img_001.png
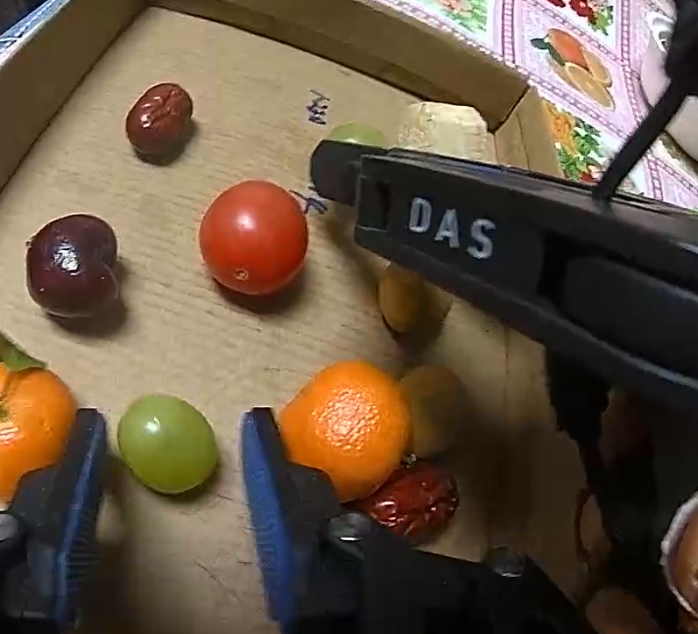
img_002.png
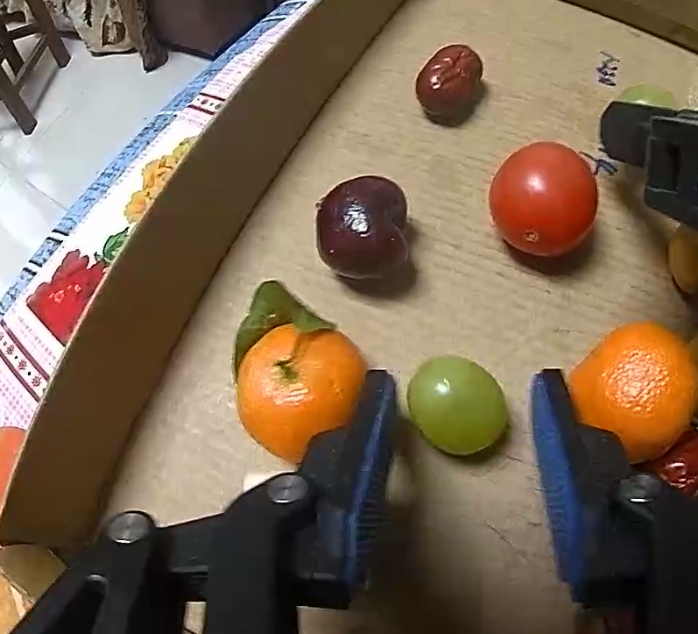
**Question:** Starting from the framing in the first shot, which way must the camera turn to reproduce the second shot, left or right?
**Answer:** Left

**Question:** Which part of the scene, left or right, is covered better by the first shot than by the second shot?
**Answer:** Right

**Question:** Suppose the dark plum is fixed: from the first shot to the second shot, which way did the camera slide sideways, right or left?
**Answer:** Left

